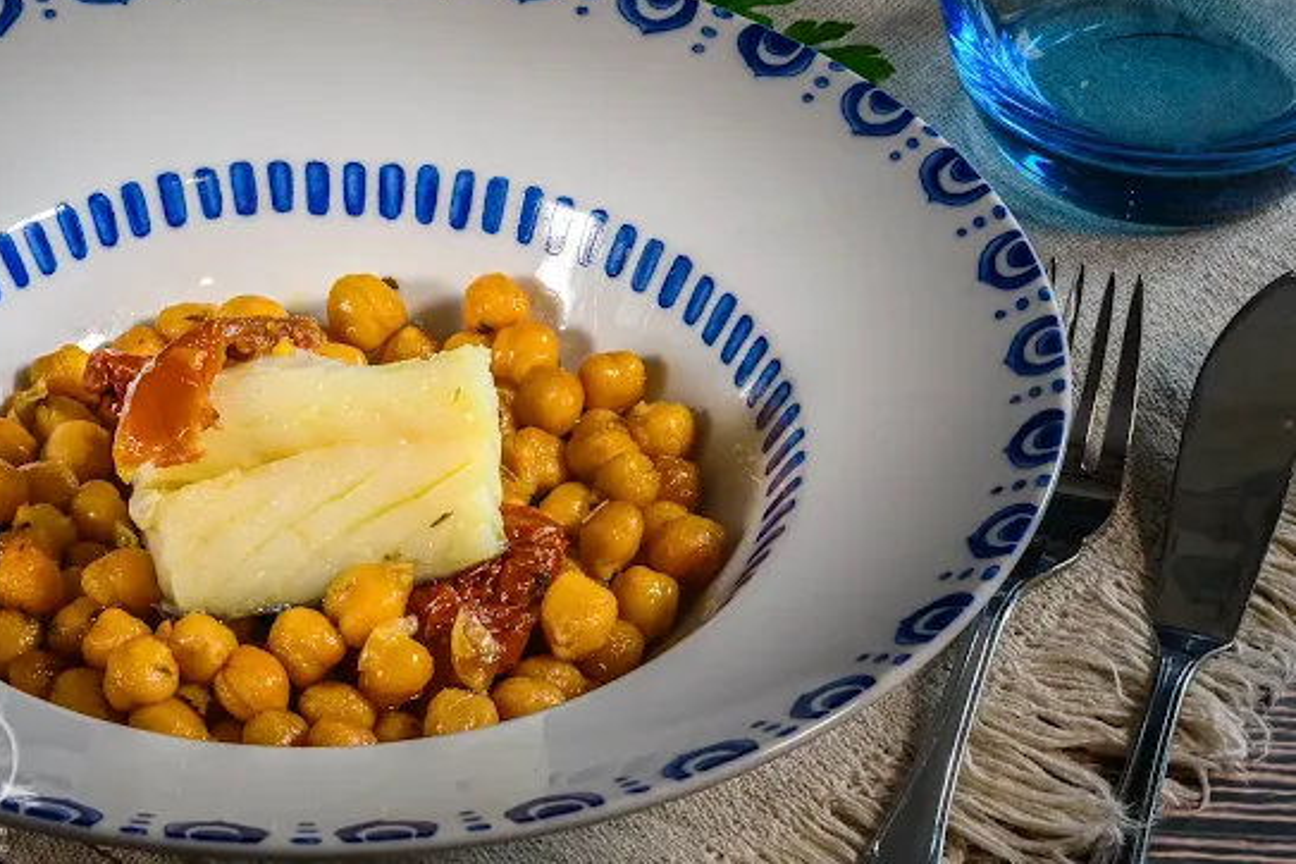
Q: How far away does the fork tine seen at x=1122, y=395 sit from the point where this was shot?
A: About 513 mm.
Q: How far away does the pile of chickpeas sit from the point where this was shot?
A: About 456 mm.
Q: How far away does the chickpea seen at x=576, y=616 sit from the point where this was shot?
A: About 457 mm.
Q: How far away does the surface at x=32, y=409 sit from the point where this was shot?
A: About 502 mm.
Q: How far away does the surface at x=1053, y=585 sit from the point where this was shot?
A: About 490 mm.
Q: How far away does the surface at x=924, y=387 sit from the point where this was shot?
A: About 463 mm.
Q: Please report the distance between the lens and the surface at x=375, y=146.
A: I'd say 532 mm.
